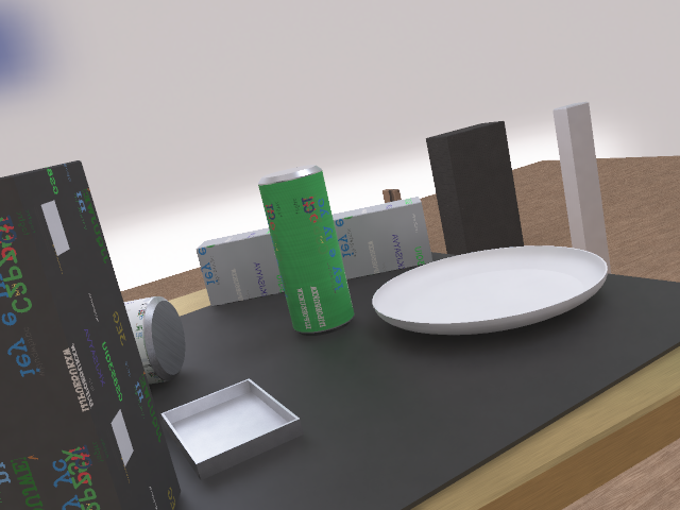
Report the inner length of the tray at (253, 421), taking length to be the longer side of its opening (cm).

8 cm

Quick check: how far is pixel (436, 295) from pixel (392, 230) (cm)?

13 cm

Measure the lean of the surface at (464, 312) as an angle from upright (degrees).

90 degrees

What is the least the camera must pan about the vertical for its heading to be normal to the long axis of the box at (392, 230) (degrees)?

2 degrees

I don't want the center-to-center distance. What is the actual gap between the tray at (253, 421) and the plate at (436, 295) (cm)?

11 cm

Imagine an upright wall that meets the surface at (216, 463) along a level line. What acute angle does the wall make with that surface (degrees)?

0 degrees

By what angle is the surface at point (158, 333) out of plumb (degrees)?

0 degrees

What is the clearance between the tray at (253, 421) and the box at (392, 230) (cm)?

24 cm

